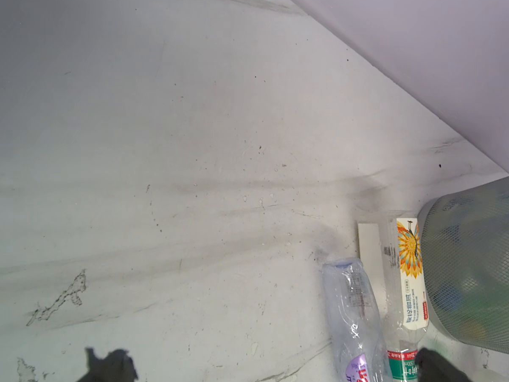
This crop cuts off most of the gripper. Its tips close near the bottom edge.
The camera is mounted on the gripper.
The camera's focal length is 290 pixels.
What's the distance between the gripper's fingertips and the purple-labelled bottle at <359, 349>? Answer in millimeters. Answer in a sentence.
=> The purple-labelled bottle at <359, 349> is located 227 millimeters from the end effector's fingertips.
